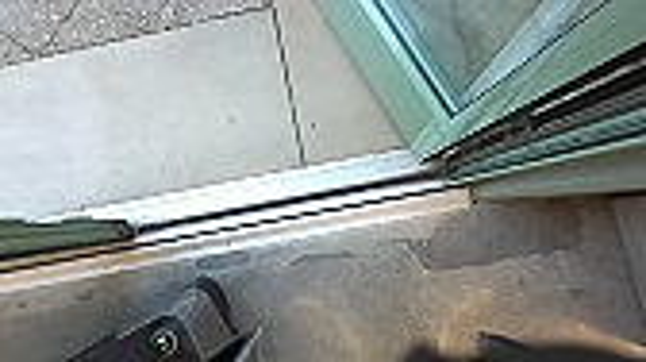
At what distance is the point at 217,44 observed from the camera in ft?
3.514

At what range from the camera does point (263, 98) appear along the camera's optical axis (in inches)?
41.21

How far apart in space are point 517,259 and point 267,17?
3.370 feet

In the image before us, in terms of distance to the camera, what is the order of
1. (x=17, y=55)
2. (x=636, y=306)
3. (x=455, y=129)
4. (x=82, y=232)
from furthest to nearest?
(x=17, y=55) > (x=636, y=306) > (x=82, y=232) > (x=455, y=129)

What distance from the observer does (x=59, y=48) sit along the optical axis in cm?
110.1

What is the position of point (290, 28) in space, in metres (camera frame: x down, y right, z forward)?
(-0.470, -0.097, 1.068)

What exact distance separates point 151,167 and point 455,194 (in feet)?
2.943

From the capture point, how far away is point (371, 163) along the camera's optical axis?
1.015 meters

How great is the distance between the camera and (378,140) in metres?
1.015

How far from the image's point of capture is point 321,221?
1.003 m

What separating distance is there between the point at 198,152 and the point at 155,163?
0.433 feet

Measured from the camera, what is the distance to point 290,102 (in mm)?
1043

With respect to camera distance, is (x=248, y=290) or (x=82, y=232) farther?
(x=248, y=290)

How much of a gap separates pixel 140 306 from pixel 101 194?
35.0 centimetres

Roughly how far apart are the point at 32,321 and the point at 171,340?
62.3 cm

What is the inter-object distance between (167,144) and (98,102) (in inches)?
10.49

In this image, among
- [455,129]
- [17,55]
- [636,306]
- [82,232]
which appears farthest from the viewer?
[17,55]

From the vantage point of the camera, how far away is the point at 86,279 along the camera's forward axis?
1.016 metres

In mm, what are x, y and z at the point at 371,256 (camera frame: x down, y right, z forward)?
(213, 140, 984)

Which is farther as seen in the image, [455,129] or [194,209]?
[194,209]

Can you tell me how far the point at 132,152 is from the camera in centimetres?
104.5

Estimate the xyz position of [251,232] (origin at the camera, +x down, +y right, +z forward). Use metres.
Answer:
(0.151, -0.203, 1.011)
